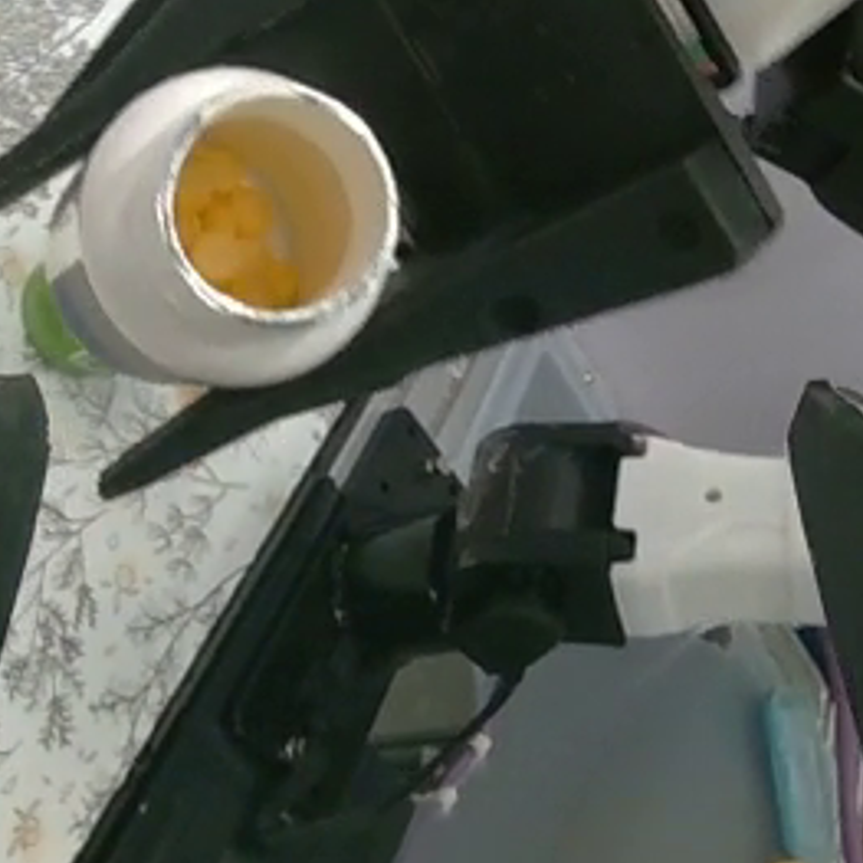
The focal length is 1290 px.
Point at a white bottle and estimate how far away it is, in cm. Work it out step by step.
Location: (123, 296)
Edges: (63, 203), (394, 254)
Apparent size = sqrt((394 - 63)^2 + (254 - 203)^2) = 335 px
Real size: about 4.9 cm
Depth = focal length * real size / apparent size = 1290 * 4.9 / 335 = 18.9 cm
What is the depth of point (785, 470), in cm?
48.6
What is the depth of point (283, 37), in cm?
25.7
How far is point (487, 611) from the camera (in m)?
0.496
